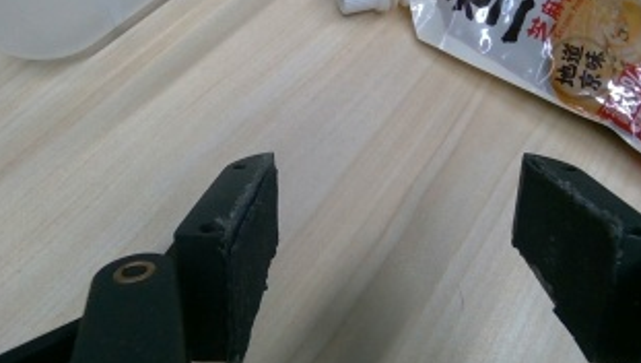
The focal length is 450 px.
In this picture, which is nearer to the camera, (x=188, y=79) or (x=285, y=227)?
(x=285, y=227)

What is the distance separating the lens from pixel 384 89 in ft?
0.555

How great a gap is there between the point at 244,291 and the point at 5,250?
0.343ft

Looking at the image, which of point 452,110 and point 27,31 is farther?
point 452,110

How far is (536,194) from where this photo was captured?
7.9cm

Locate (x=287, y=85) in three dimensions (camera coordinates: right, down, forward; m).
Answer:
(-0.012, -0.036, 0.168)

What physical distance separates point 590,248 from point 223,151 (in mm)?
117

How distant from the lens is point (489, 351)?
5.29 inches

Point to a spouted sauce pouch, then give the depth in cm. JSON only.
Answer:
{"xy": [582, 36], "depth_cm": 16.0}

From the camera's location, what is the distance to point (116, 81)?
0.165 meters

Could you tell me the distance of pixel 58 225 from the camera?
145 millimetres

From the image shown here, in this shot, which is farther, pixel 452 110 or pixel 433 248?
pixel 452 110

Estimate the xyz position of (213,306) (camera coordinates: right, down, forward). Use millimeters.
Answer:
(-16, 19, 70)

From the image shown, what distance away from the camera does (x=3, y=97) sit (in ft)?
0.528

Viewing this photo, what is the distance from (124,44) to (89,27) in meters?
0.016

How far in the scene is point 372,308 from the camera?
13.8 cm

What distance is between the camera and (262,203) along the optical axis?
8.6 centimetres

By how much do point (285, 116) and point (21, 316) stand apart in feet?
0.322
